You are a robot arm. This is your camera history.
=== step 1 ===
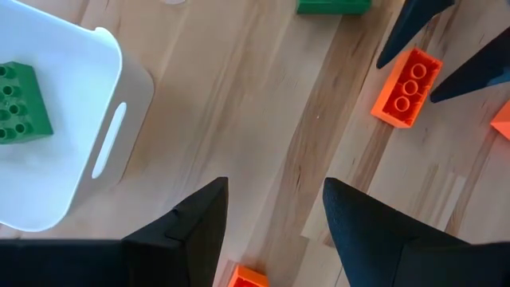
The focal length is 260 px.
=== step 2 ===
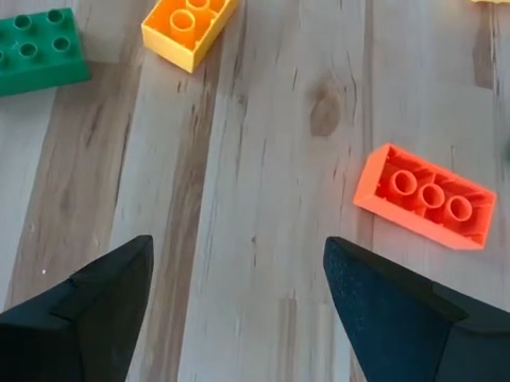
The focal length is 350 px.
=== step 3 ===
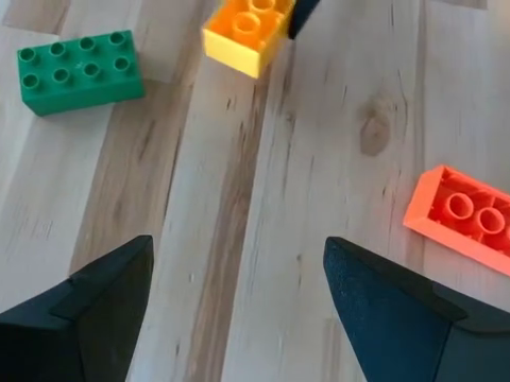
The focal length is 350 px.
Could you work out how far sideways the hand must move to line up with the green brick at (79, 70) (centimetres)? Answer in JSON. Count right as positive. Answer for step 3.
{"right_cm": -8.3}
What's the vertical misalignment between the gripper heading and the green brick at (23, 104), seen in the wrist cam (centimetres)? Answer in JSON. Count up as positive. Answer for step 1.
{"up_cm": 1.4}
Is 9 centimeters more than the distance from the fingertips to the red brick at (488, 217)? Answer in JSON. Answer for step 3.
{"value": false}
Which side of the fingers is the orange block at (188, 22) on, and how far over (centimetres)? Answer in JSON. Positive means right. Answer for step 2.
{"right_cm": -2.4}
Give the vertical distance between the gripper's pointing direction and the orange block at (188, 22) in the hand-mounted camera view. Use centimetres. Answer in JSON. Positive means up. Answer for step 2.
{"up_cm": 7.9}
